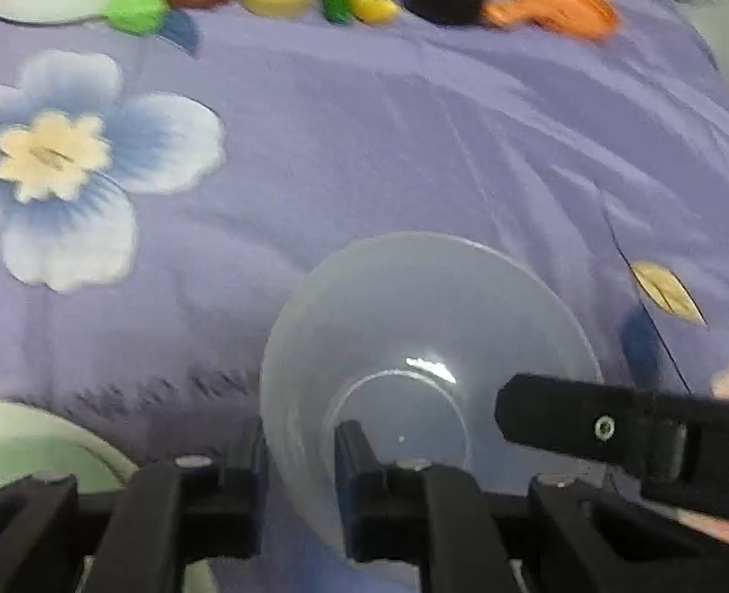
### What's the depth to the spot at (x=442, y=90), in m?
0.404 m

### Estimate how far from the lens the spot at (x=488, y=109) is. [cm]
40.6 cm

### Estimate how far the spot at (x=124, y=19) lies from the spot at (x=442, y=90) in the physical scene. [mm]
208 mm

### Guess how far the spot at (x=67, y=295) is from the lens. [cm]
27.1 cm

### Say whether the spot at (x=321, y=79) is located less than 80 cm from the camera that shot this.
yes

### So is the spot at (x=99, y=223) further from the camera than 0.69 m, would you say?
no

